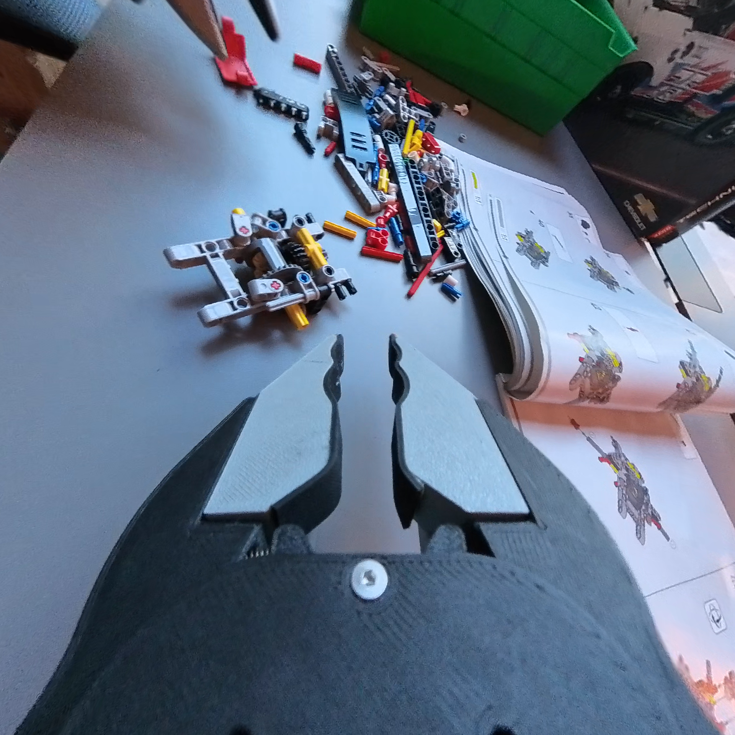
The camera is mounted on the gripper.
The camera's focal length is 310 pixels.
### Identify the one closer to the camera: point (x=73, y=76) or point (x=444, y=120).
point (x=73, y=76)

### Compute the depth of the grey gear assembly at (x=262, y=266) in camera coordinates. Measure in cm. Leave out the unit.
17

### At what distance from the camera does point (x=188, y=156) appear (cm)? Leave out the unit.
19

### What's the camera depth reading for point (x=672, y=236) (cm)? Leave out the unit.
40

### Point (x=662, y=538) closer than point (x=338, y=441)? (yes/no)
No

